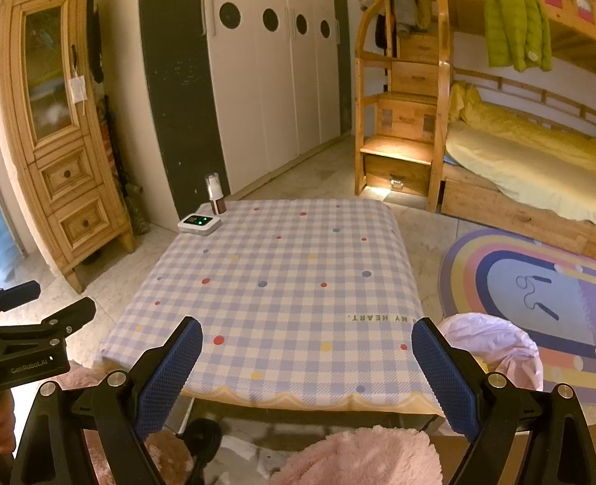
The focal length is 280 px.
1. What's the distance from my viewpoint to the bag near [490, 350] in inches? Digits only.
19.6
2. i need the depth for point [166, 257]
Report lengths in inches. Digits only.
20.0
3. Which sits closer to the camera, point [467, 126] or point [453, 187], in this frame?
point [453, 187]
